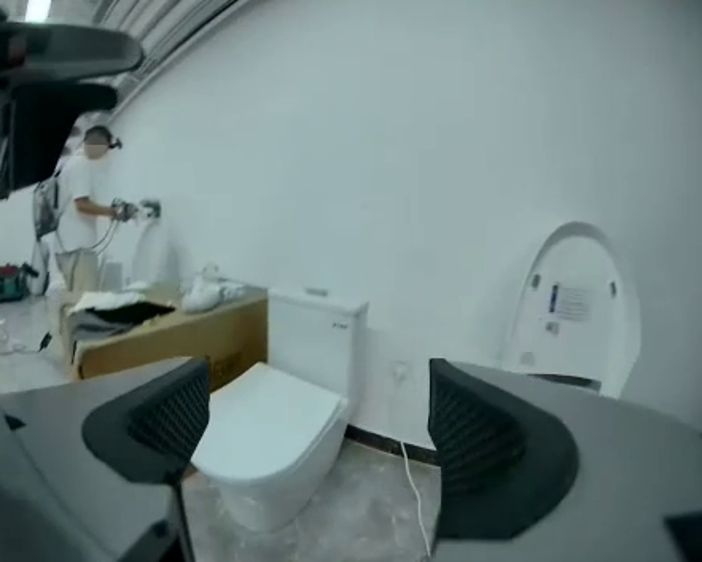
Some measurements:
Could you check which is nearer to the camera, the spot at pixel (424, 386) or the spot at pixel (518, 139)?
the spot at pixel (518, 139)

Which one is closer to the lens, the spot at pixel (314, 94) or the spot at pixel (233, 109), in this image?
the spot at pixel (314, 94)

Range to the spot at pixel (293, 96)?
about 913 mm

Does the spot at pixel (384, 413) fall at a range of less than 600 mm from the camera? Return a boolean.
false

